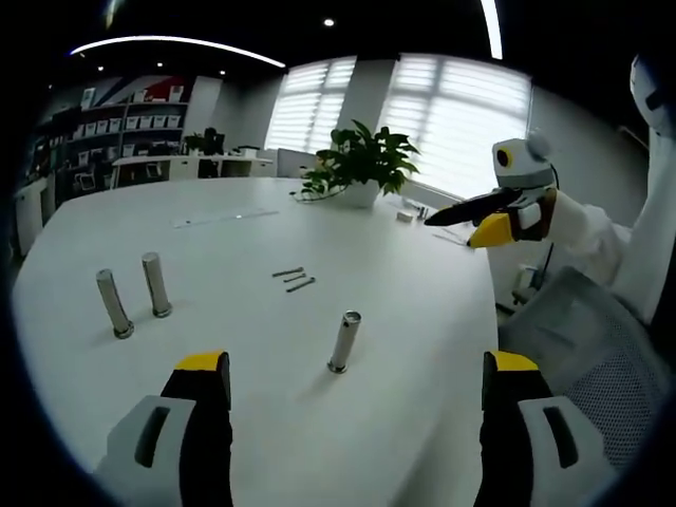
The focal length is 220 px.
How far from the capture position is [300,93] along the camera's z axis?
300.3 cm

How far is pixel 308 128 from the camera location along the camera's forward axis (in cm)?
303.2

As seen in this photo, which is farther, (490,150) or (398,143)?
(490,150)

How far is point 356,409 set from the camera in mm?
151

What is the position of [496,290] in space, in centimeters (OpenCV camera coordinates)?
(154.1, 35.1, 202.5)

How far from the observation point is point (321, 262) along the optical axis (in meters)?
0.37

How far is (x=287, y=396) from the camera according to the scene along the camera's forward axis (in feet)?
0.48

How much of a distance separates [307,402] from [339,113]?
10.697 ft

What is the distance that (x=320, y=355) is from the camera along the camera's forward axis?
0.643ft

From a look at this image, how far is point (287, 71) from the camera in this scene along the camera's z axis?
10.017ft

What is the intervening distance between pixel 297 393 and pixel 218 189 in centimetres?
78.7

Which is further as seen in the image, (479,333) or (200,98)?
(200,98)

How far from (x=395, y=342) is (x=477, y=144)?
8.089 ft

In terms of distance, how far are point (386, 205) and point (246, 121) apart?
453.6 cm

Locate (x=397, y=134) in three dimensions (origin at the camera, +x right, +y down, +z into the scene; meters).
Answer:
(0.174, -0.480, 0.765)

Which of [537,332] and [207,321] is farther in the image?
[537,332]

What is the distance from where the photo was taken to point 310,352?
19.6cm

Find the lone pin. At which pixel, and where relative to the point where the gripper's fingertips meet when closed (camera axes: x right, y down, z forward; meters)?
(343, 341), offset (-0.011, 0.008, 0.054)
